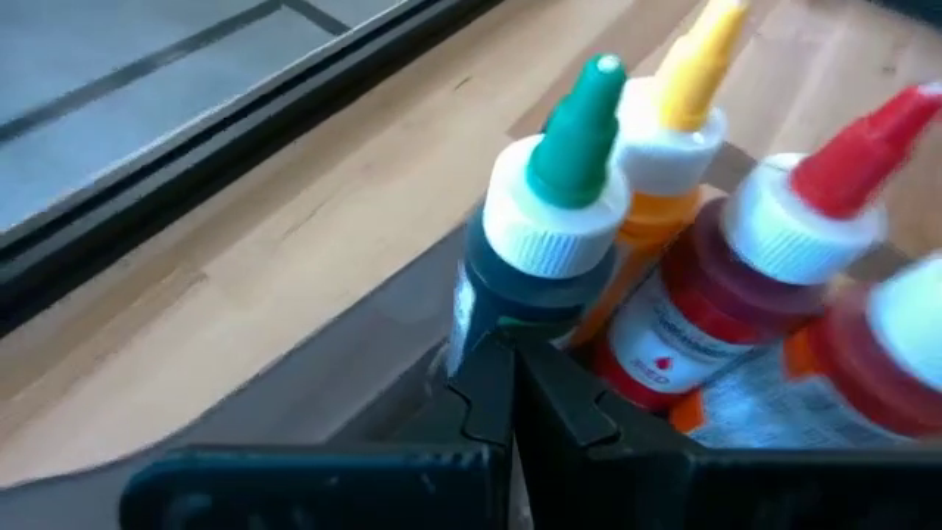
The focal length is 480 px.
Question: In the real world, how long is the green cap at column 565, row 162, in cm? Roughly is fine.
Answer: close to 3 cm

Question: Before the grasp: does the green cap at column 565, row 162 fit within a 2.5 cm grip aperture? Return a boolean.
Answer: True

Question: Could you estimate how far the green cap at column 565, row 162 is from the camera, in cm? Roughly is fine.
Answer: 8 cm from the camera.

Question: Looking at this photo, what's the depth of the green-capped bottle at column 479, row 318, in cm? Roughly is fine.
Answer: 11 cm from the camera.

